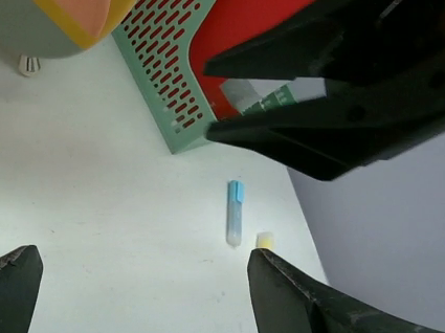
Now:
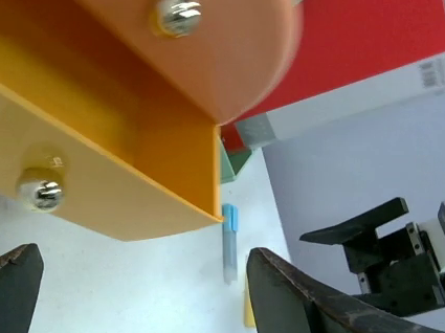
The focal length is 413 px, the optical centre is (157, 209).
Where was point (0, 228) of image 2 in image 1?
[1, 114]
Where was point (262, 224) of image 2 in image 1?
[278, 215]
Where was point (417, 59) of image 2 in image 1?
out of view
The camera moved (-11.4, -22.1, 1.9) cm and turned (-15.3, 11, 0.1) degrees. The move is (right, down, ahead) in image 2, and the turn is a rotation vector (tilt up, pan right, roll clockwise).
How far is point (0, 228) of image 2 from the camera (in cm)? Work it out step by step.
Match in image 1: (1, 114)
Lens distortion: small
With the camera's turn undone = (1, 114) rotated by (15.3, -11, -0.1) degrees = (-124, -31)
Shift in y = -31 - 228 = -259 px
Pixels from centre = -31 - 209 = -240 px
Depth = (focal length × move down - pixels from centre × move ahead) / shift = (413 × (-22.1) - (-240) × 1.9) / (-259) = (-9127.3 - (-456)) / (-259) = -8671.3 / (-259) = 33.5 cm
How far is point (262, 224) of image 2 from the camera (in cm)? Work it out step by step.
Match in image 1: (278, 215)
Lens distortion: small
With the camera's turn undone = (278, 215) rotated by (15.3, -11, -0.1) degrees = (197, 104)
Shift in y = 104 - 224 = -120 px
Pixels from centre = 104 - 209 = -105 px
Depth = (focal length × move down - pixels from centre × move ahead) / shift = (413 × (-22.1) - (-105) × 1.9) / (-120) = (-9127.3 - (-199.5)) / (-120) = -8927.8 / (-120) = 74.4 cm
